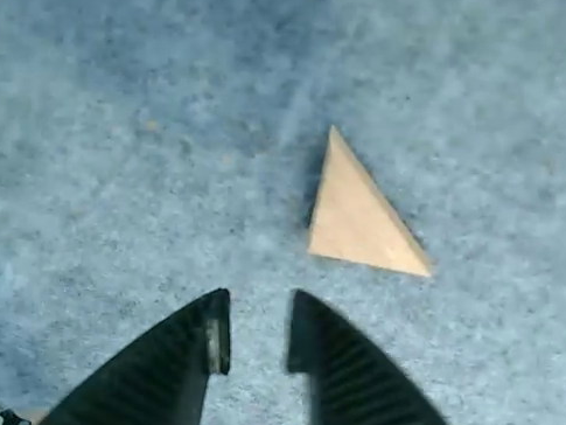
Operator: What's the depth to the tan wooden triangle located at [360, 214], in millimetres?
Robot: Close to 132 mm.
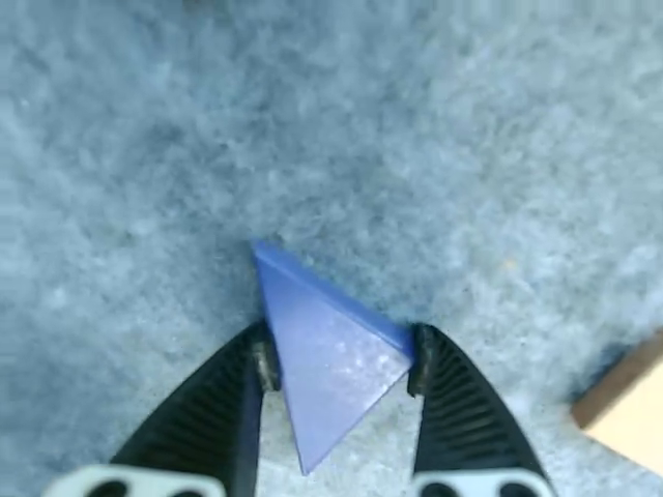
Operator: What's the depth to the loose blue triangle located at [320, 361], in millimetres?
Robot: Close to 108 mm.
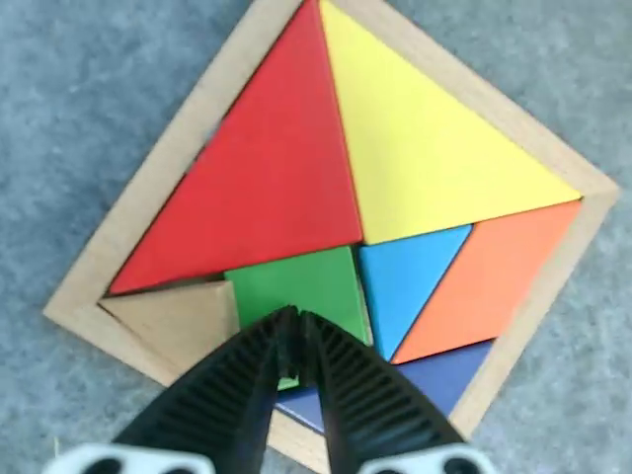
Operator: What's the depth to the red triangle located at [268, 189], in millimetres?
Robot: Close to 119 mm.
